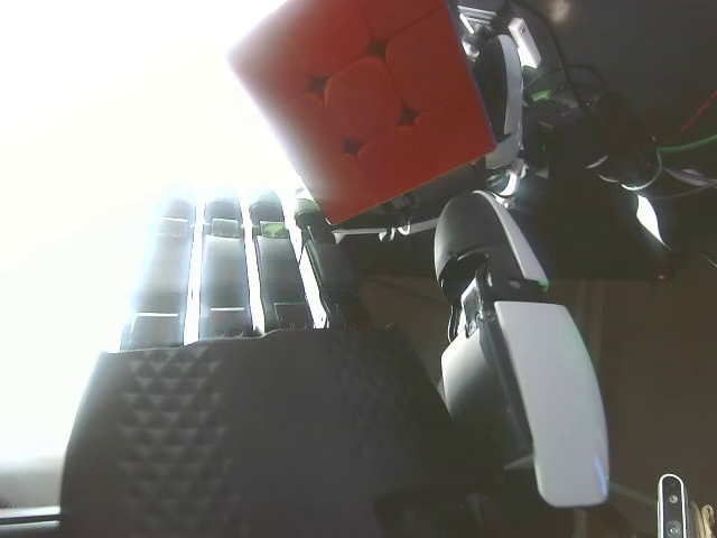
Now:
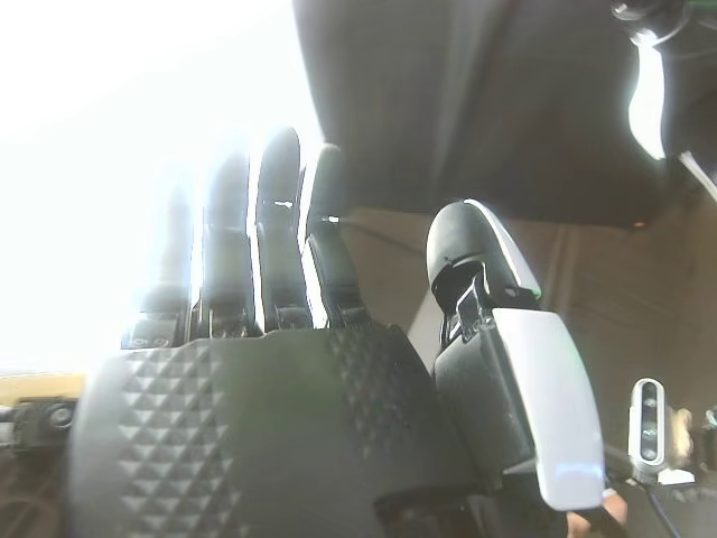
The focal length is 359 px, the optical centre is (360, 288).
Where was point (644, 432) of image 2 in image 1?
[669, 530]
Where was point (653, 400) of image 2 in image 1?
[677, 497]
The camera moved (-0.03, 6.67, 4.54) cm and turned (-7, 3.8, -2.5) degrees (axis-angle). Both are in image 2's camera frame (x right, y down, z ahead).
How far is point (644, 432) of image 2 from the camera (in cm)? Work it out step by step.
Match in image 1: (669, 530)
Lens distortion: too large to triangulate
Estimated depth ≈ 30.8 cm
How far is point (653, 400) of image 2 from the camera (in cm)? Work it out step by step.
Match in image 1: (677, 497)
Lens distortion: too large to triangulate
Estimated depth ≈ 32.0 cm
